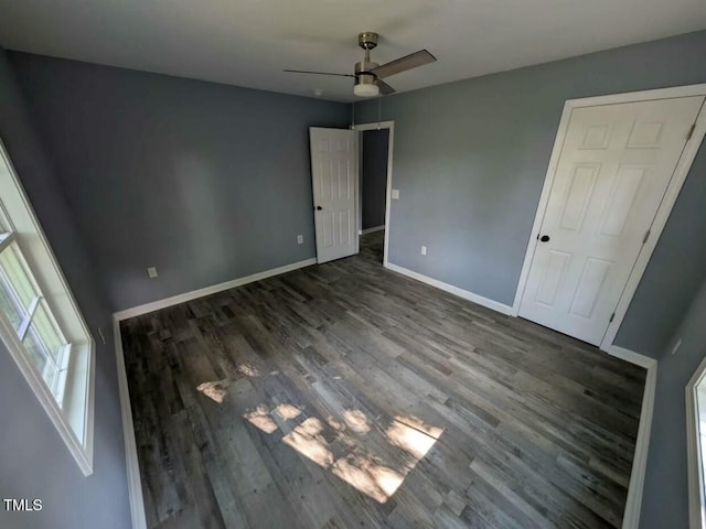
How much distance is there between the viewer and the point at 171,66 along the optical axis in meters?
2.40

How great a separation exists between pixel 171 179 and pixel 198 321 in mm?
1533

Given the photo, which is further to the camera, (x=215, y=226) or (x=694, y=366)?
(x=215, y=226)

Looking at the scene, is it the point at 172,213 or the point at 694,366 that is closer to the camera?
the point at 694,366

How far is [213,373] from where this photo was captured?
2.21 m

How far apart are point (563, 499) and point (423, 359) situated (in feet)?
3.76

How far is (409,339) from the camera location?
2.63m

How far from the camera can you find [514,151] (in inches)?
104

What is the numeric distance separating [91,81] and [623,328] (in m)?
4.99

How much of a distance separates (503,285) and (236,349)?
9.27ft

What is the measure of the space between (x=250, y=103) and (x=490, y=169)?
2784 millimetres

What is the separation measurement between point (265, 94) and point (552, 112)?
9.83 ft

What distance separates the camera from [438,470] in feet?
5.07

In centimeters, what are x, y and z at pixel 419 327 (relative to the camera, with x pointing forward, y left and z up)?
(281, -69, -65)

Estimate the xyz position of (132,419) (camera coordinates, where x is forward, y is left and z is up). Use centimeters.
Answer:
(179, 144, -102)

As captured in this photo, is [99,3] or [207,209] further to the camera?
[207,209]

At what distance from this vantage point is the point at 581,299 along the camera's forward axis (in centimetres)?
252

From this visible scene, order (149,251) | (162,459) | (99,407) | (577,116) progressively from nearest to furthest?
(99,407) < (162,459) < (577,116) < (149,251)

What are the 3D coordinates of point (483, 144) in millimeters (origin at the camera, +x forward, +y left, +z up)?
(2830, -1355, 1240)

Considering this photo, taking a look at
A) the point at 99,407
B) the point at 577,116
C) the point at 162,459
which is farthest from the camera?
the point at 577,116

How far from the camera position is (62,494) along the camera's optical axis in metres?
0.79

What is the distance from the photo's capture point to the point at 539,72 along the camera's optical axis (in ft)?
7.68

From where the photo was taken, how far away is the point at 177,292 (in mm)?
3221
